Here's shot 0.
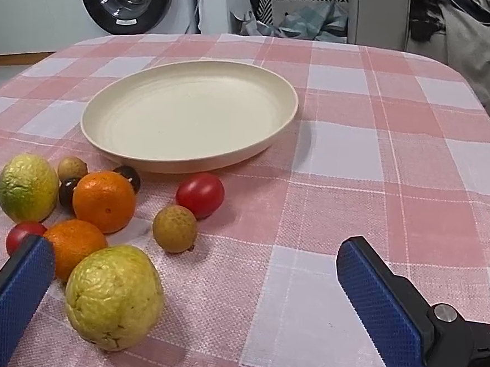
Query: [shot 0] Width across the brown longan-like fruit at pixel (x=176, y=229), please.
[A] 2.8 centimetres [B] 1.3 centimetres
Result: A
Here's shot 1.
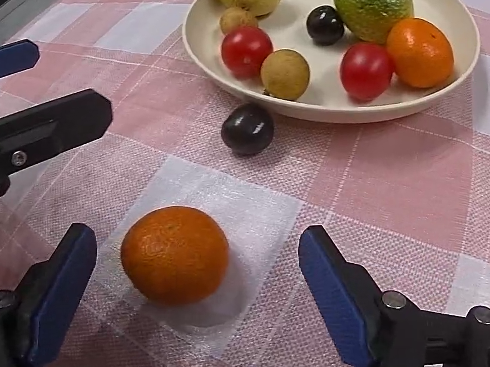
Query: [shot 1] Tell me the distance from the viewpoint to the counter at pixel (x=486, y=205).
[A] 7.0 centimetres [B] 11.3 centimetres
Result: B
